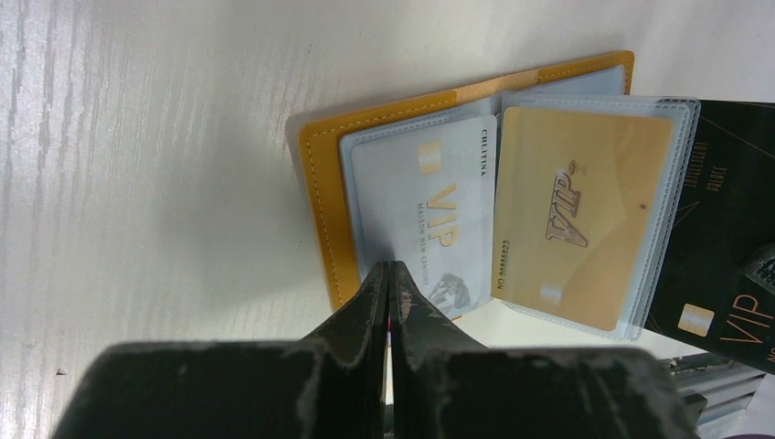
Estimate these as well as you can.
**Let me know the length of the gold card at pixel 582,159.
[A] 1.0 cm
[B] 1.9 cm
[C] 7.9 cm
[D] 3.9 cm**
C

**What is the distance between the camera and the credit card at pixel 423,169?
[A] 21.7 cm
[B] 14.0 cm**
B

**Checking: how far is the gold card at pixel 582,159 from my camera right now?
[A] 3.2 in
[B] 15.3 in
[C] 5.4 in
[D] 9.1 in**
C

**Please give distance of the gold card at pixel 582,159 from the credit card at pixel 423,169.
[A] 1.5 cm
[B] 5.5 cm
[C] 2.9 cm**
B

